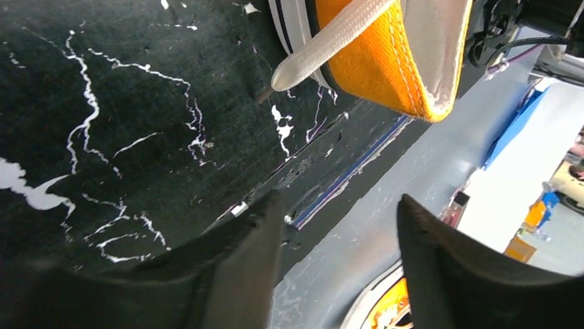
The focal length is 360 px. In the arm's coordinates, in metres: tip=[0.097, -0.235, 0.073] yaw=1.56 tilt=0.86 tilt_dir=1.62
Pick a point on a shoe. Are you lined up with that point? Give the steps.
Shoe: at (375, 42)
Where the gripper would land, going straight down: (248, 127)
Gap right in the image: about 0.030 m
Gap up in the image: about 0.052 m
Image right, in the arm's axes = (cos(yaw), sin(yaw)) = (cos(1.56), sin(1.56)) = (0.011, 1.000)
Image up, in the arm's axes = (-sin(yaw), cos(yaw)) = (-1.000, 0.011)
Move = gap right * image right + gap up * image up = 0.030 * (0.011, 1.000) + 0.052 * (-1.000, 0.011) = (-0.052, 0.031) m
New position = tip + move = (0.097, -0.235) + (-0.052, 0.031) = (0.045, -0.204) m
Length of the move = sqrt((-0.052)^2 + 0.031^2) = 0.061 m
Lined up (within 0.02 m)? 0.061 >= 0.02, so no
